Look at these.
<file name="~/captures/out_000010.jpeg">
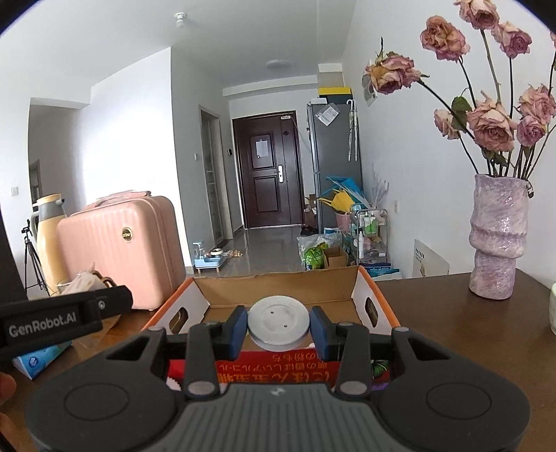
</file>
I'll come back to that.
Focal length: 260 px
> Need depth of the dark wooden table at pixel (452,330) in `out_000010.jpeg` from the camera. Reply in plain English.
It's about 33.7 cm away.
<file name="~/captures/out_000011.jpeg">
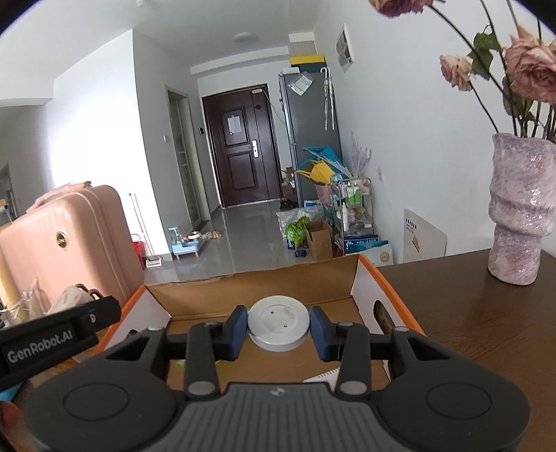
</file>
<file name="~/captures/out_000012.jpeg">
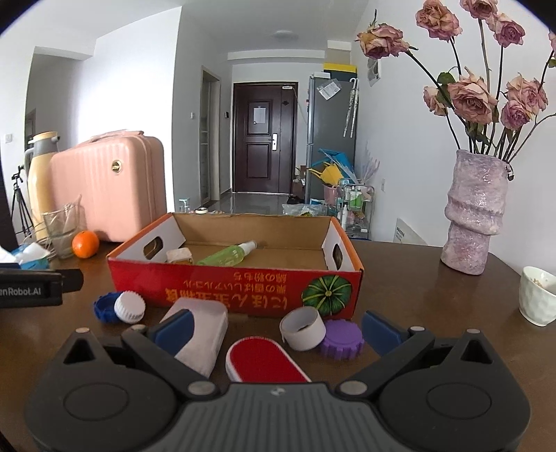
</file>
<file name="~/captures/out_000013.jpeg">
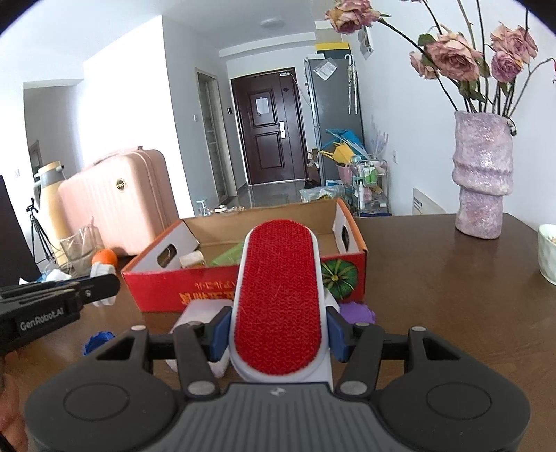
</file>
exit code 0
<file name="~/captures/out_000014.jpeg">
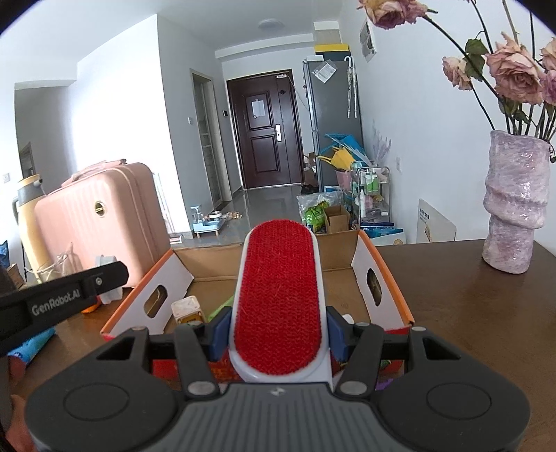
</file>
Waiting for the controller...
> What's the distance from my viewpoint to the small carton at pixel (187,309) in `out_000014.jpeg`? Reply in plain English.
That's 33.0 cm.
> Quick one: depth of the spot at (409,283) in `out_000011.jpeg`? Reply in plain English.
Looks like 37.9 cm.
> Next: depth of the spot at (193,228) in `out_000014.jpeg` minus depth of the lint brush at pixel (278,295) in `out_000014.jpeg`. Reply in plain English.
The spot at (193,228) in `out_000014.jpeg` is 271.2 cm farther back.
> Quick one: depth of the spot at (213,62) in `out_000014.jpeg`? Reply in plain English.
The camera is 335.7 cm from the spot at (213,62) in `out_000014.jpeg`.
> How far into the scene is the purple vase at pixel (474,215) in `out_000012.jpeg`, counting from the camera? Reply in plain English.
Roughly 38.2 cm.
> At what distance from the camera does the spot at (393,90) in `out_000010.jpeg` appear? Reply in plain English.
I'd say 28.5 cm.
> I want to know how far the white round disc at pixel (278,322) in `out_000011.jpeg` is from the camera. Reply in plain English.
Depth: 12.3 cm.
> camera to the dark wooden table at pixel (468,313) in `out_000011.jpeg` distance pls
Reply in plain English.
Looks like 28.2 cm.
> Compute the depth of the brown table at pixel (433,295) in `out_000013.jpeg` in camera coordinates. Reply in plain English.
Approximately 29.2 cm.
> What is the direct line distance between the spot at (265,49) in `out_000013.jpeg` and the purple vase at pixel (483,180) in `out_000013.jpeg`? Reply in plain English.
They're about 471.2 cm apart.
